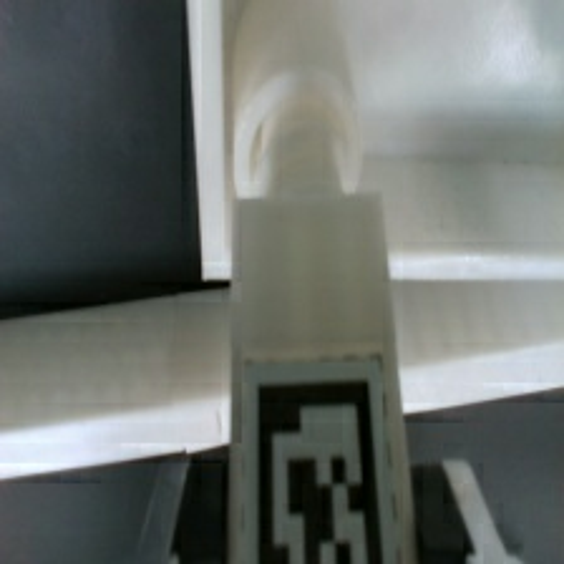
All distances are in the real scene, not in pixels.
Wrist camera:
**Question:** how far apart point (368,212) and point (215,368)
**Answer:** 3.6in

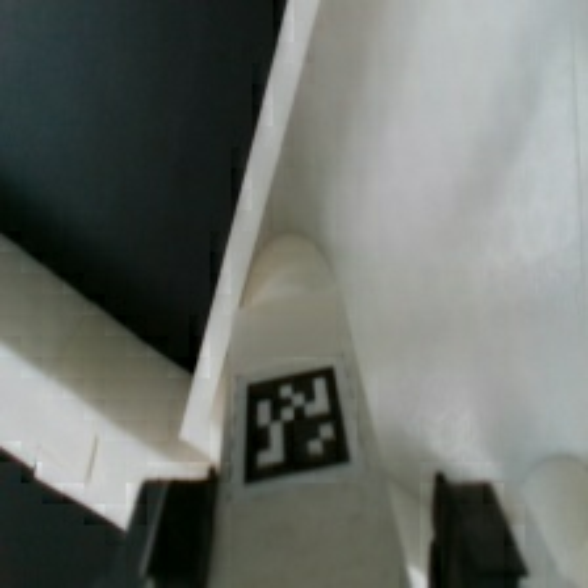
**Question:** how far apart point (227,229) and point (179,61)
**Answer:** 1.3in

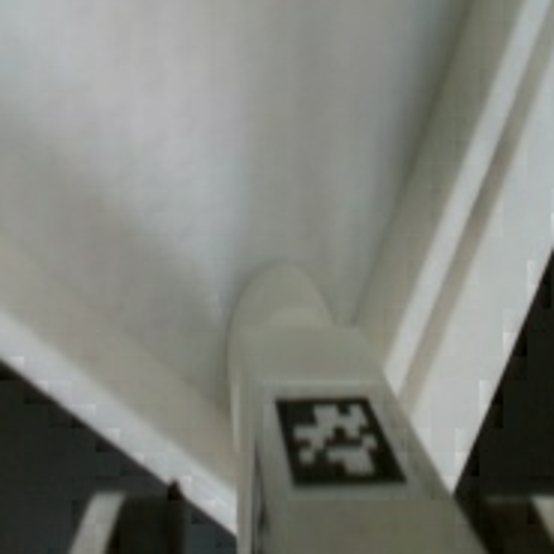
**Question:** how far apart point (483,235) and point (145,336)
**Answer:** 3.9in

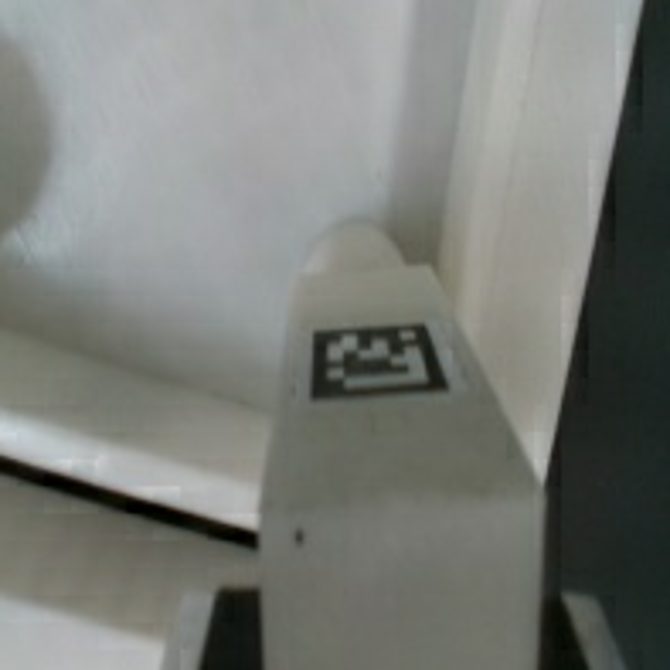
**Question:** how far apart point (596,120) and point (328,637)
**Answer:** 3.5in

